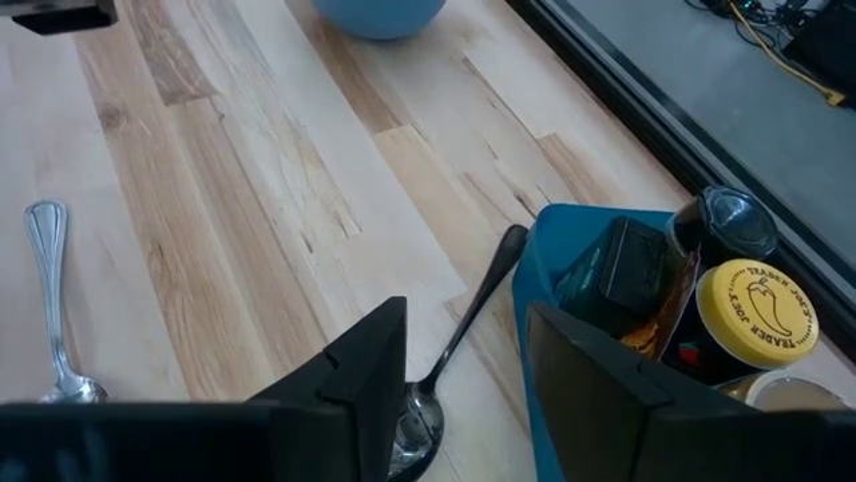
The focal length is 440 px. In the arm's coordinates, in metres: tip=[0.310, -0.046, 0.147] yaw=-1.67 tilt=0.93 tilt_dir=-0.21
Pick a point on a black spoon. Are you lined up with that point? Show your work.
Black spoon: pixel (420, 427)
Going straight down, the gripper lands at: (408, 421)
Error right in the image ≈ 0.006 m
Error up in the image ≈ -0.002 m
Image right, in the arm's axes = (cos(yaw), sin(yaw)) = (cos(-1.67), sin(-1.67)) = (-0.099, -0.995)
Image up, in the arm's axes = (-sin(yaw), cos(yaw)) = (0.995, -0.099)
Move = error right · image right + error up · image up = 0.006 · (-0.099, -0.995) + (-0.002) · (0.995, -0.099) = (-0.003, -0.006) m
New position = tip + move = (0.310, -0.046) + (-0.003, -0.006) = (0.307, -0.052) m
Distance to move = √((-0.003)² + (-0.006)²) = 0.007 m
Lined up (within 0.02 m)? 0.007 < 0.02, so yes
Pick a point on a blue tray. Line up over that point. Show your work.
Blue tray: pixel (569, 225)
Going straight down, the gripper lands at: (408, 421)
Error right in the image ≈ 0.092 m
Error up in the image ≈ 0.110 m
Image right, in the arm's axes = (cos(yaw), sin(yaw)) = (cos(-1.67), sin(-1.67)) = (-0.099, -0.995)
Image up, in the arm's axes = (-sin(yaw), cos(yaw)) = (0.995, -0.099)
Move = error right · image right + error up · image up = 0.092 · (-0.099, -0.995) + 0.110 · (0.995, -0.099) = (0.100, -0.102) m
New position = tip + move = (0.310, -0.046) + (0.100, -0.102) = (0.410, -0.148) m
Distance to move = √(0.100² + (-0.102)²) = 0.143 m
Lined up before moving (within 0.02 m)? 0.143 ≥ 0.02, so no
